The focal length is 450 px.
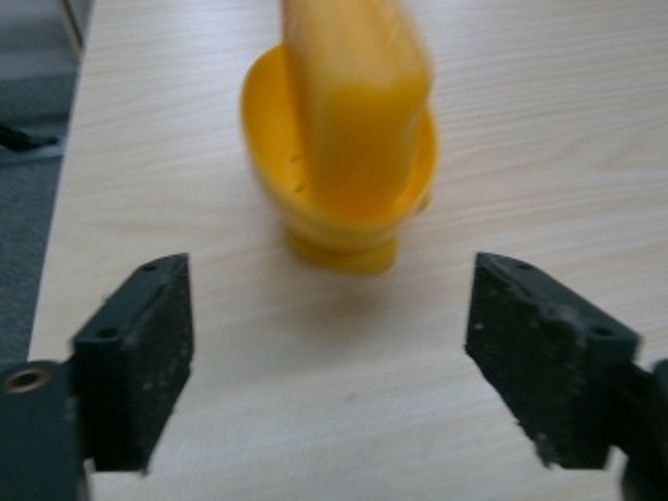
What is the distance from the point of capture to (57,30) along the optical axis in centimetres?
133.6

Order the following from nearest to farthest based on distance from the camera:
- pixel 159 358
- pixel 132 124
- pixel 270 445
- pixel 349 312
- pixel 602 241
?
1. pixel 159 358
2. pixel 270 445
3. pixel 349 312
4. pixel 602 241
5. pixel 132 124

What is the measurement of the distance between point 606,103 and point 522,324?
268 mm

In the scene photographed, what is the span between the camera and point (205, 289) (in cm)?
19.3

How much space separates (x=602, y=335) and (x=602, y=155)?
8.85 inches

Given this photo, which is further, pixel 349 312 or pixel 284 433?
pixel 349 312

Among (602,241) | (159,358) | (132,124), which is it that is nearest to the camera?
(159,358)

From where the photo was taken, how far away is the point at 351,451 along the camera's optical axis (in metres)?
0.152

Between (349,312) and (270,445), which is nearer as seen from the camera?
(270,445)

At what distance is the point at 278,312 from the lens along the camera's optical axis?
18.5 centimetres

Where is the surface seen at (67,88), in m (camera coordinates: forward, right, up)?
(1.428, -0.883, 0.537)

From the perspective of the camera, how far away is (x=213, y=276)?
0.197 m

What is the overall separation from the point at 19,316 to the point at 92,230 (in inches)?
37.07

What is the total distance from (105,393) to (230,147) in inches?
8.20

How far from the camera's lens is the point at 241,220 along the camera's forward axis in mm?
219

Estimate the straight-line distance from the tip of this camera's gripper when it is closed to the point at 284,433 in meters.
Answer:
0.071

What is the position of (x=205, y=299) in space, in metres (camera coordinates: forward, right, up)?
(0.190, -0.055, -0.021)

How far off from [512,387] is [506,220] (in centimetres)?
14.9

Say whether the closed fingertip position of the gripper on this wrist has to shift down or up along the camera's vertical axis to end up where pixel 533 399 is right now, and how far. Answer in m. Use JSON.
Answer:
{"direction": "down", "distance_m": 0.019}

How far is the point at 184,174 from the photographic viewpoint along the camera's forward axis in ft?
0.786

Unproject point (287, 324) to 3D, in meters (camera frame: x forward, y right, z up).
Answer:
(0.181, -0.019, -0.030)

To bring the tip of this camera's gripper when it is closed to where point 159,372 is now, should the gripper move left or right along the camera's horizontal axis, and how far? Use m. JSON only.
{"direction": "left", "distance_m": 0.030}

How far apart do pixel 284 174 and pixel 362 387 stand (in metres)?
0.090

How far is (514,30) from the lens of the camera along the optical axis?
35.0 cm

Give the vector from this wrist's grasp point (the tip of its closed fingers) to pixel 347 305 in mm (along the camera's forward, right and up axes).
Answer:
(74, 5, -15)

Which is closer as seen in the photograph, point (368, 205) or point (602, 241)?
point (368, 205)

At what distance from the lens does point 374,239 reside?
0.571ft
